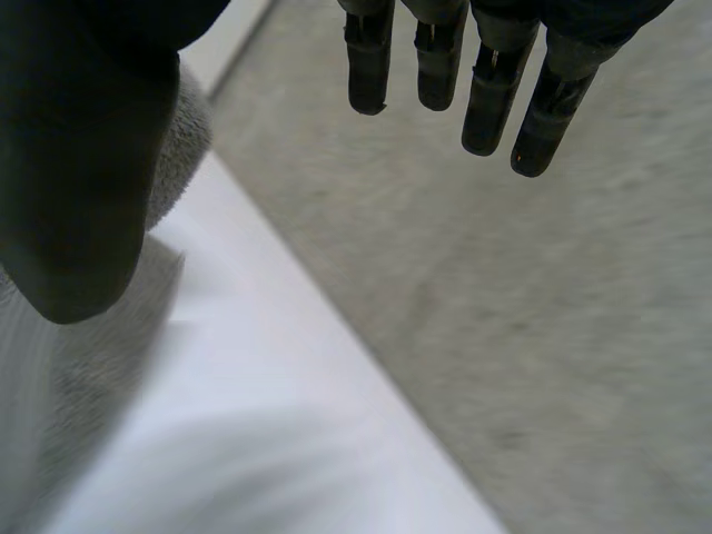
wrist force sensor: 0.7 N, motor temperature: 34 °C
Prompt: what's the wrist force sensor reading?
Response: 0.7 N

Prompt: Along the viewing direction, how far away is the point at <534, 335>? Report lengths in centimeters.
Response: 48.5 cm

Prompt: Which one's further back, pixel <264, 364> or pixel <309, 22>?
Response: pixel <309, 22>

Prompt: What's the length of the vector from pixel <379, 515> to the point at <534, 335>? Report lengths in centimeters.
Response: 25.0 cm

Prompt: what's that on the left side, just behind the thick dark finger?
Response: it's something grey and fuzzy that looks like soft plush fabric.

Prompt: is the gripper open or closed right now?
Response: it looks open

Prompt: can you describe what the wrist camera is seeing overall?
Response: the view looks past a black robotic hand, with four slim fingers at the top and a thick rounded part on the left. below is a smooth white surface with a fuzzy grey item on it, and a mottled grey surface fills the right side. parts of the picture are blurry.

